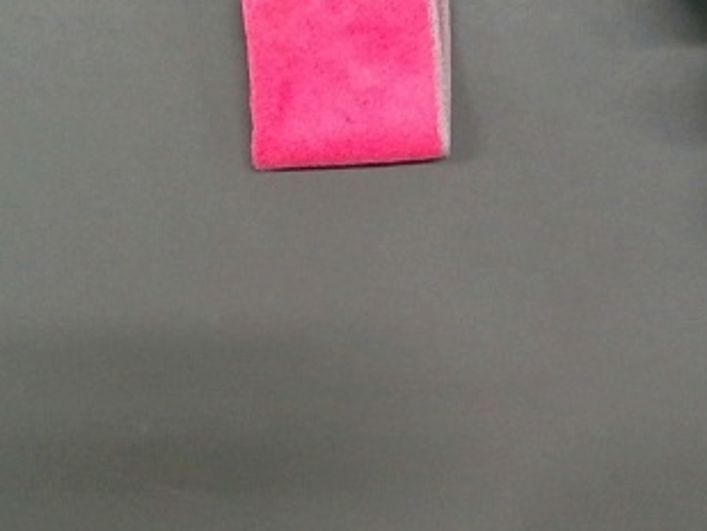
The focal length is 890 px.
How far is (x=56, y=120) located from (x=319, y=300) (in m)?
0.20

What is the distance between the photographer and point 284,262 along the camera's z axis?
22.84 inches

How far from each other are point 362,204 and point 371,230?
17 mm

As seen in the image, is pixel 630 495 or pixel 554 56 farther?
pixel 630 495

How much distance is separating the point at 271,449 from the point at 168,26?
0.28m

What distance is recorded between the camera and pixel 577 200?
55.4 cm

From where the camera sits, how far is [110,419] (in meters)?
0.61

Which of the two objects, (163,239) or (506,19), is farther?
(163,239)

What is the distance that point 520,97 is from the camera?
21.48 inches

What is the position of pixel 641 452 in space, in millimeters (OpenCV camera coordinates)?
(193, 125, 580)

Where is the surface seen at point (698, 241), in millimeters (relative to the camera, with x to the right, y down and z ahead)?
(221, -15, 551)

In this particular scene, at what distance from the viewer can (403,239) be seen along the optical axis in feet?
1.87

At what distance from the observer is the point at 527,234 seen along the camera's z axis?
561 mm

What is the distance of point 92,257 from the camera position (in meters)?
0.59

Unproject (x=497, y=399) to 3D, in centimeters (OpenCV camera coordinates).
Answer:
(9.6, 8.9, 58.3)

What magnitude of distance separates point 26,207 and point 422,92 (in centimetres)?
26.9

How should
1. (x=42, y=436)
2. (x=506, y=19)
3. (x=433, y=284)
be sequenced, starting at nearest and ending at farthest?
(x=506, y=19) < (x=433, y=284) < (x=42, y=436)

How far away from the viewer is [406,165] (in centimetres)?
56.0

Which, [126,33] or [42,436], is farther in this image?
[42,436]

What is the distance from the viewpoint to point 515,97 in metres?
0.55

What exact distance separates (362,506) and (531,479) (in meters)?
0.12

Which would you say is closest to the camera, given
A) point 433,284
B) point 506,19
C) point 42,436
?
point 506,19

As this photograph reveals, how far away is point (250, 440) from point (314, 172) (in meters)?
0.19
